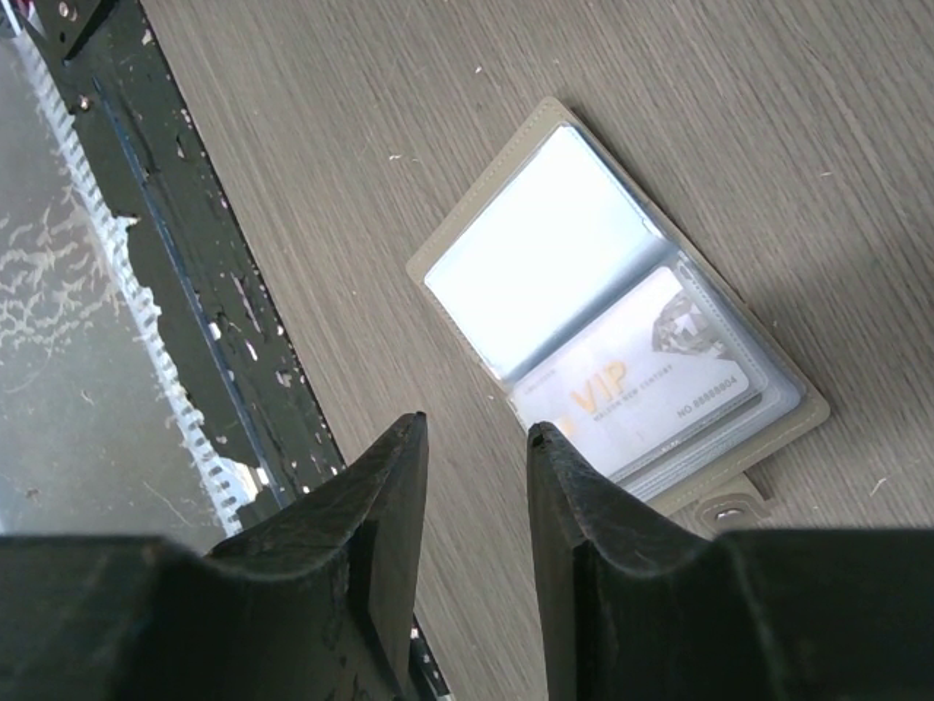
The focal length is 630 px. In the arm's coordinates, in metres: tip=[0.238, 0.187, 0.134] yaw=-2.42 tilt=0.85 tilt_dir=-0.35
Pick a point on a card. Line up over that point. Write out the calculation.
Card: pixel (642, 380)
Going straight down, the gripper lands at: (616, 364)
Gap right in the picture ≈ 0.012 m
Gap up in the picture ≈ -0.005 m
Picture right, in the arm's axes = (cos(yaw), sin(yaw)) = (cos(-2.42), sin(-2.42)) = (-0.751, -0.661)
Picture up, in the arm's axes = (-sin(yaw), cos(yaw)) = (0.661, -0.751)
Move = gap right × picture right + gap up × picture up = 0.012 × (-0.751, -0.661) + (-0.005) × (0.661, -0.751) = (-0.012, -0.004) m
Goal = tip + move = (0.238, 0.187) + (-0.012, -0.004) = (0.226, 0.183) m
Distance to move = √((-0.012)² + (-0.004)²) = 0.013 m
Already lined up (within 0.02 m)? 0.013 < 0.02, so yes
